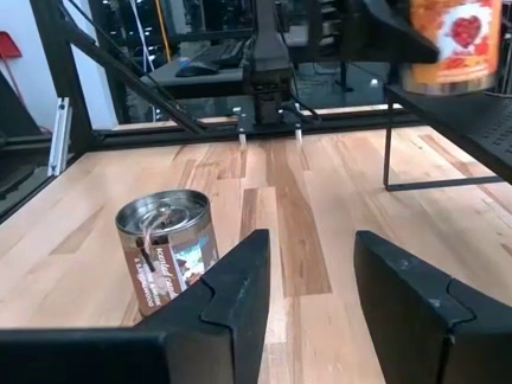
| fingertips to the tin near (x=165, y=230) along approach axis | 15.9 centimetres |
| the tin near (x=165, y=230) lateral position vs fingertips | left by 9.4 centimetres |
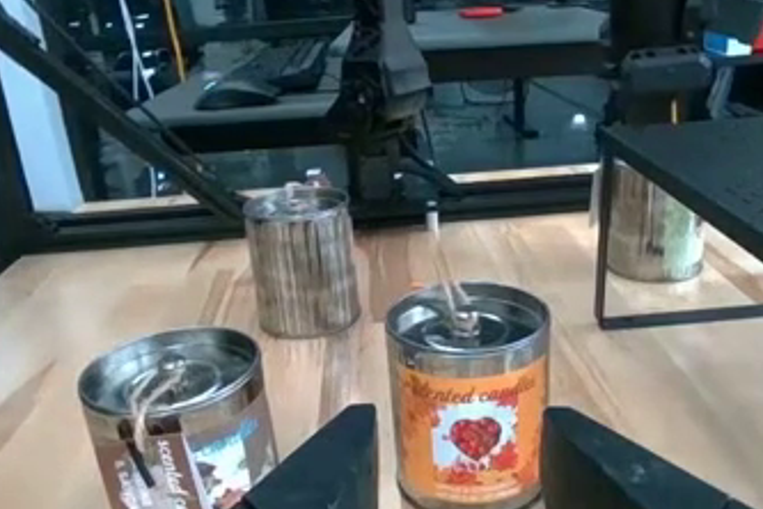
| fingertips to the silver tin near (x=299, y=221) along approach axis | 40.9 centimetres |
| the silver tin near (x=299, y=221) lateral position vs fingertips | left by 7.5 centimetres |
